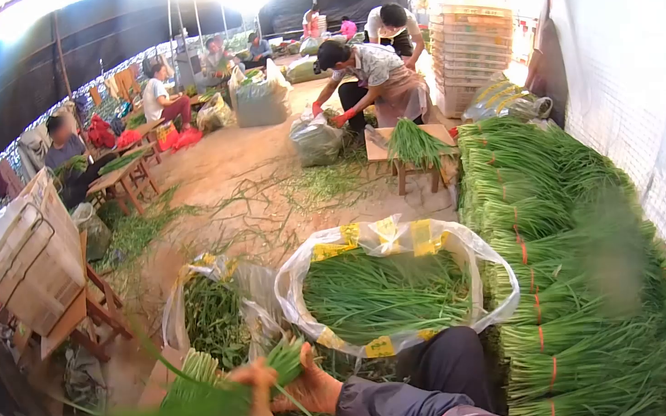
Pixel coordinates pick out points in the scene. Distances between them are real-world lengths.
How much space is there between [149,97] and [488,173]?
3309mm

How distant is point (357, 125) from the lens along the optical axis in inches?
75.25

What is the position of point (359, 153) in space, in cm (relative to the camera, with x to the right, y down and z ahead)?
(17.3, -36.7, 186.7)

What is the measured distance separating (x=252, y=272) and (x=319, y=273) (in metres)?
0.40

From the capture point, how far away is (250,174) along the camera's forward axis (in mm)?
1942

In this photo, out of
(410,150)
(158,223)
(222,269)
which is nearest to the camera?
(222,269)

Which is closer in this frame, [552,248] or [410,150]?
[552,248]

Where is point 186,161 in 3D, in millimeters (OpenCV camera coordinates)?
(-1461, -469, 2492)

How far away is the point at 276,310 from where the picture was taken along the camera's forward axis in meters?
0.99

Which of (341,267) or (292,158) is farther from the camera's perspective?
(292,158)

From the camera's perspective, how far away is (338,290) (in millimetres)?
770

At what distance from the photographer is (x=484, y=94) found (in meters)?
1.76

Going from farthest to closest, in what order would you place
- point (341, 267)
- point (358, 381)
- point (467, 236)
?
point (341, 267) > point (467, 236) > point (358, 381)

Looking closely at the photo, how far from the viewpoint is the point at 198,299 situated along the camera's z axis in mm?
943

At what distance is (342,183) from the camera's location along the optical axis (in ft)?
5.40

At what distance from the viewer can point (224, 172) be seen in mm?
2071

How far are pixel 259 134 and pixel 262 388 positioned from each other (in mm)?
2460

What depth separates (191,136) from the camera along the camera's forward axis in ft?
9.16

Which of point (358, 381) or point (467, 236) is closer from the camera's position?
point (358, 381)

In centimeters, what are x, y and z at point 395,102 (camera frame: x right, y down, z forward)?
(40.4, -70.4, 173.7)

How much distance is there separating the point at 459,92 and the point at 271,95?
1634 mm

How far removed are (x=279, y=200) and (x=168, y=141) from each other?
2.12 meters

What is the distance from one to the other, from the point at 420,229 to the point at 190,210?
1.57 metres
